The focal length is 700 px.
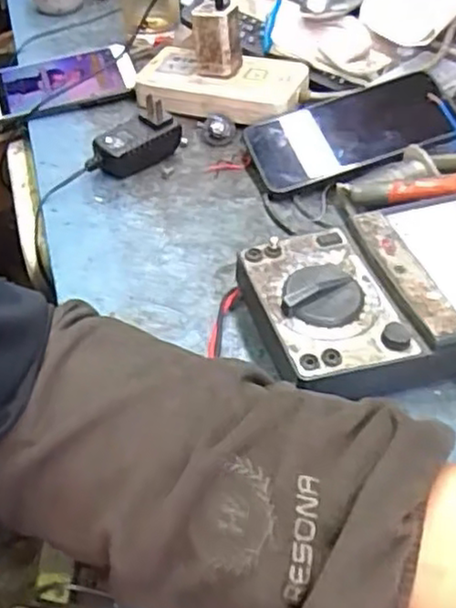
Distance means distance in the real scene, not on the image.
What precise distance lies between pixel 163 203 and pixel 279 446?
0.964 ft

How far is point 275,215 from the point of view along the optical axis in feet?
1.808

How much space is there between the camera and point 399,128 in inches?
22.46

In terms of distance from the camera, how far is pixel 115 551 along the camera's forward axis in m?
0.314

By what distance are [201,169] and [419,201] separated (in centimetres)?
18.7

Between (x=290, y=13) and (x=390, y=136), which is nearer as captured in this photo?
(x=390, y=136)

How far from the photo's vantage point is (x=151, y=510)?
0.310 meters

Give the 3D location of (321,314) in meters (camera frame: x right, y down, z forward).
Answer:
(0.053, 0.005, 0.419)

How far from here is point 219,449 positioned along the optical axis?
0.311 m

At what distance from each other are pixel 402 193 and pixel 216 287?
5.84 inches

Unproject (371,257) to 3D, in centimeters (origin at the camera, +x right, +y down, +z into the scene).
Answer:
(8.8, -3.0, 45.1)

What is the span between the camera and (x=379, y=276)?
44.2cm

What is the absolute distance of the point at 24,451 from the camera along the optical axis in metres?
0.319

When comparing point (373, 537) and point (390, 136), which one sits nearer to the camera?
point (373, 537)

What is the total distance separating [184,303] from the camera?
0.483 metres

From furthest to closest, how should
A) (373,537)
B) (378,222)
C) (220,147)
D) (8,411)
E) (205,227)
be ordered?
(220,147) → (205,227) → (378,222) → (8,411) → (373,537)

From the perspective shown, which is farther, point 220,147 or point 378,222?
point 220,147

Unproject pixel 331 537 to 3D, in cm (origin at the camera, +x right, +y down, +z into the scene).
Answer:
(4.0, 9.1, 29.3)

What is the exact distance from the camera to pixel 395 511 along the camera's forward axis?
0.282 m

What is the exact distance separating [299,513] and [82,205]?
0.339 meters

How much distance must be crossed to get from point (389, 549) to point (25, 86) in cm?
55.4

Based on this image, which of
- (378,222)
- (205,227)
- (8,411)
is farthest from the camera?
(205,227)

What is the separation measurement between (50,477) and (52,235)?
0.841ft
